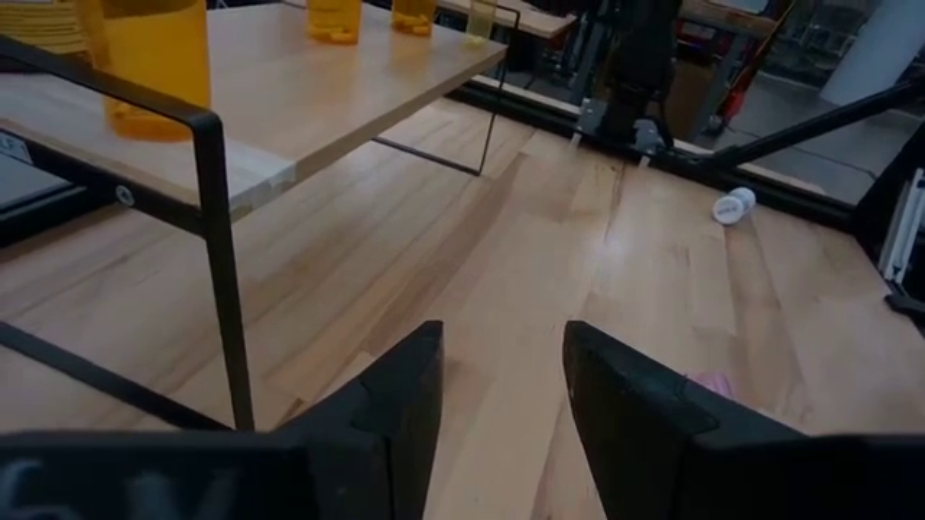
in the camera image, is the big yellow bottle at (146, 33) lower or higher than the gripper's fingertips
Higher.
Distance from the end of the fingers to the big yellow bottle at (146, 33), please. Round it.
Approximately 0.17 m.
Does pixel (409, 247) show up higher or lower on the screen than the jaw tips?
Higher.
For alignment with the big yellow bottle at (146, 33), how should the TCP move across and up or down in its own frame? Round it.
Left: 0.13 m, up: 0.08 m.
